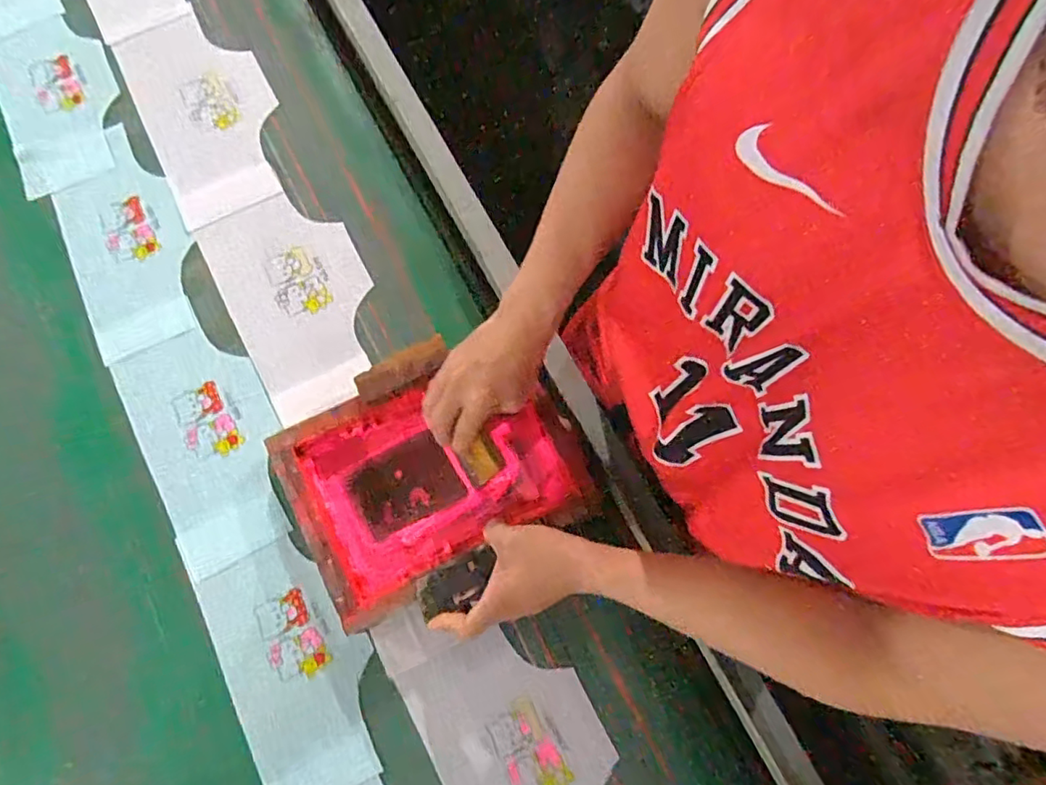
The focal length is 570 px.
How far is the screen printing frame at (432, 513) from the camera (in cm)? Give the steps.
Edge pixels: (302, 537), (557, 404)
Actual size ≈ 28.0 cm
Apparent size = √((557 − 302)² + (537 − 404)²) = 288 px
Distance = focal length × actual size / apparent size = 570 × 28.0 / 288 = 55.4 cm
